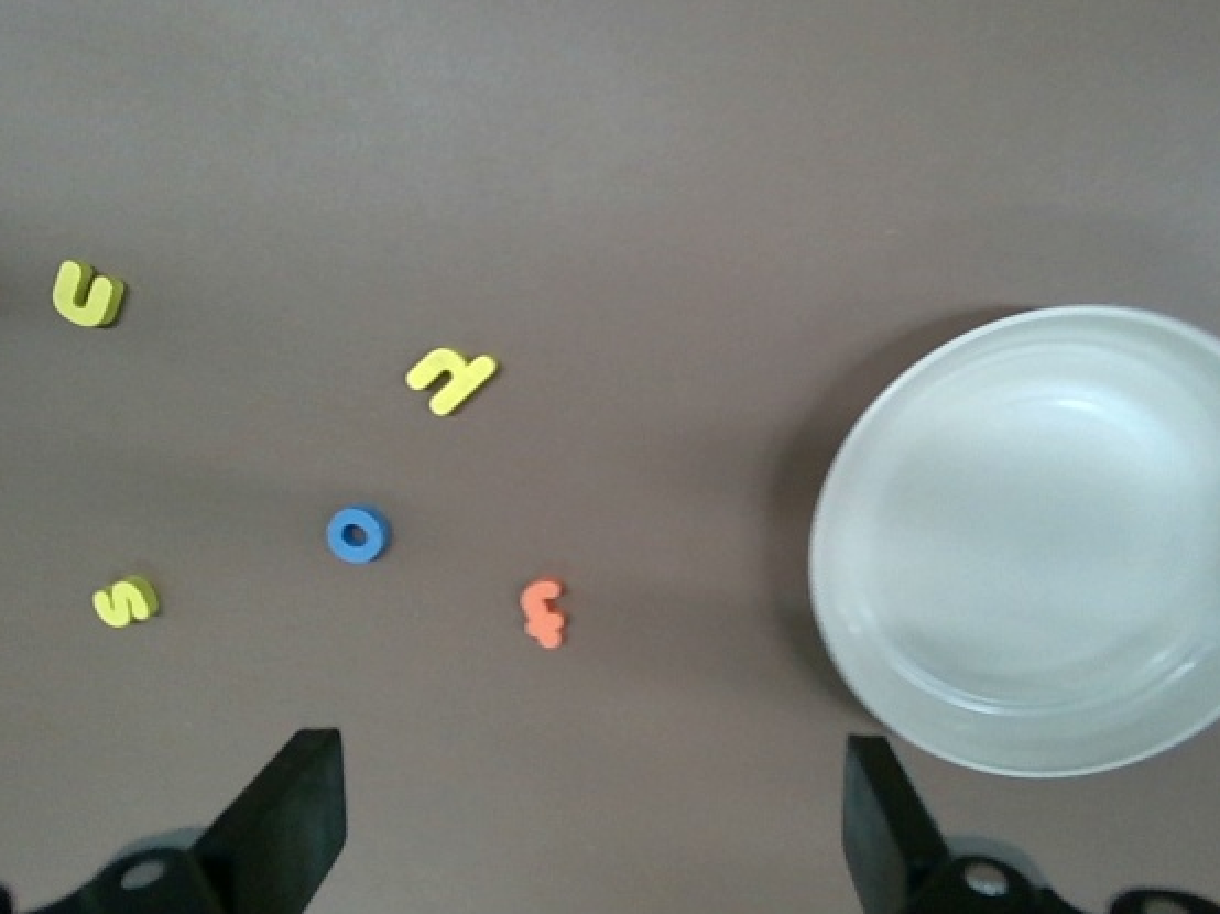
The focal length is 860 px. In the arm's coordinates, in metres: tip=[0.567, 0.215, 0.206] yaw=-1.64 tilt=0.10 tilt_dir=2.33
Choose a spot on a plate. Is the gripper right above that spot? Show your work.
Plate: pixel (1060, 540)
Where the gripper would land: (659, 492)
Error right in the picture ~ 0.170 m
Error up in the picture ~ -0.020 m
Picture right, in the arm's axes = (cos(yaw), sin(yaw)) = (cos(-1.64), sin(-1.64)) = (-0.069, -0.998)
Picture up, in the arm's axes = (-sin(yaw), cos(yaw)) = (0.998, -0.069)
Move = error right * picture right + error up * picture up = 0.170 * (-0.069, -0.998) + (-0.020) * (0.998, -0.069) = (-0.032, -0.168) m
Goal = tip + move = (0.567, 0.215) + (-0.032, -0.168) = (0.535, 0.047) m
Length of the move = sqrt((-0.032)**2 + (-0.168)**2) = 0.171 m
Lined up (within 0.02 m)? 0.171 >= 0.02, so no
